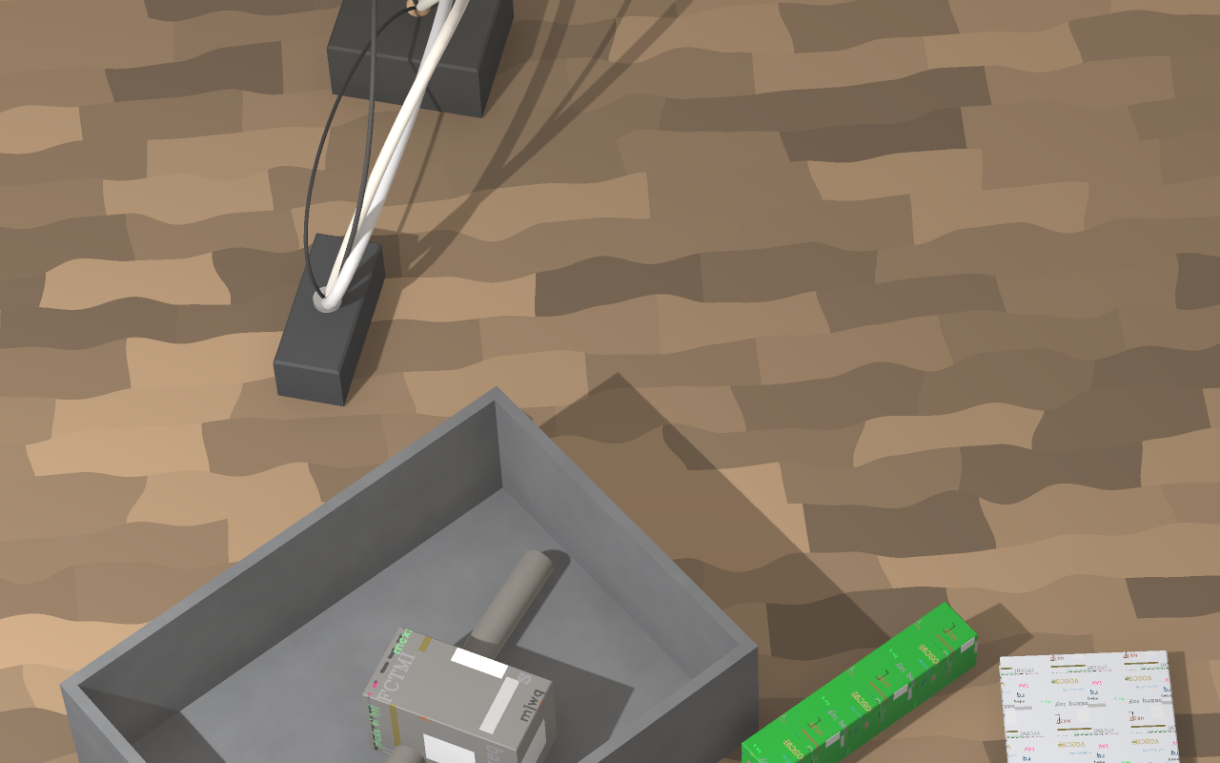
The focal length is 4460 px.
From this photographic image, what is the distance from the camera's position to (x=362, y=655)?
3.331m

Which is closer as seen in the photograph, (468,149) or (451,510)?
(451,510)

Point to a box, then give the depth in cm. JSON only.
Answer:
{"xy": [457, 705], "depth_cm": 321.1}

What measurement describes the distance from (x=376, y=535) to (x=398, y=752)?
0.176m

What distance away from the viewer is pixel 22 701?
3320 millimetres

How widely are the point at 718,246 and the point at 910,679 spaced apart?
1.491 feet

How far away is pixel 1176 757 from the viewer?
3246mm

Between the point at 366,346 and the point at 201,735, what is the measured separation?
0.370 meters

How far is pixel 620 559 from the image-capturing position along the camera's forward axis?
10.798 feet

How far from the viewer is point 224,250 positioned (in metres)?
3.557

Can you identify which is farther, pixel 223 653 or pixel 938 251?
pixel 938 251

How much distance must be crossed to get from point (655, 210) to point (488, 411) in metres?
0.317

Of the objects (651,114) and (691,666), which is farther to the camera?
(651,114)

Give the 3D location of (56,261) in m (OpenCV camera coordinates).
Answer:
(-0.441, -0.095, 3.556)

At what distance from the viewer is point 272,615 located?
330.7 cm

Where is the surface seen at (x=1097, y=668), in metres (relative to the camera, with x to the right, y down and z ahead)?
(0.360, 0.211, 3.292)

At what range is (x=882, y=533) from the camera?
11.097 ft

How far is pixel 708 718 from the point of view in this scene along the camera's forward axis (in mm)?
3211
